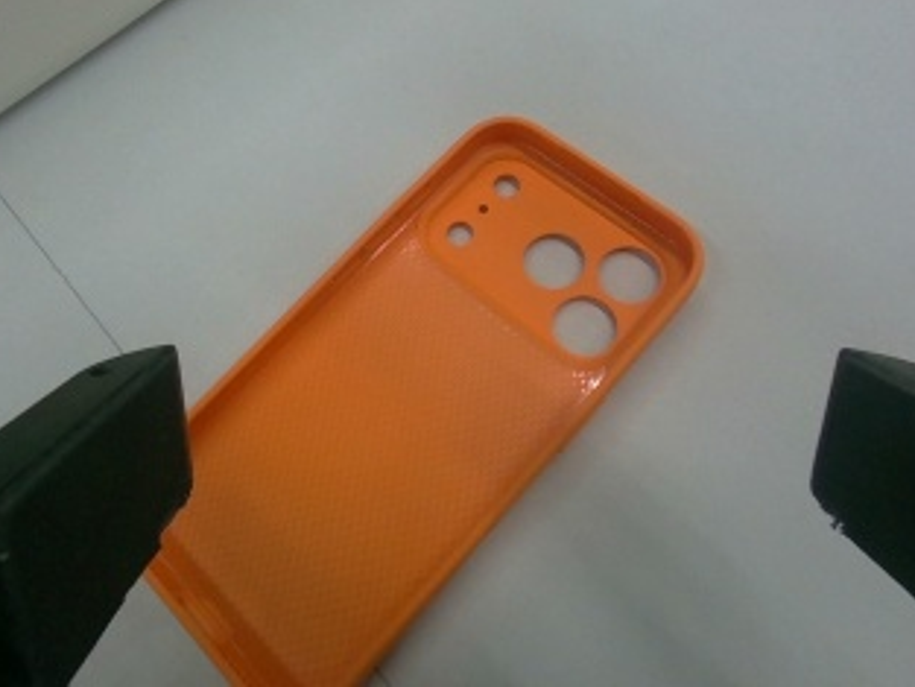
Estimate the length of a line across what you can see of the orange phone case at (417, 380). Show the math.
Physical size ≈ 15.9 cm
Edges: (199, 642), (597, 167)
Apparent size = √((597 - 199)² + (642 - 167)²) = 620 px
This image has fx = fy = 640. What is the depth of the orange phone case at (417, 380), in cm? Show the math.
Depth = focal length × physical size / apparent size = 640 × 15.9 / 620 = 16.4 cm
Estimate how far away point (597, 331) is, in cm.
16.9
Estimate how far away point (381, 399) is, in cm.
16.6
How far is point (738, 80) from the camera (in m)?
0.193
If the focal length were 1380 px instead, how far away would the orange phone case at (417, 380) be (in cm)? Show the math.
Depth = focal length × physical size / apparent size = 1380 × 15.9 / 620 = 35.4 cm
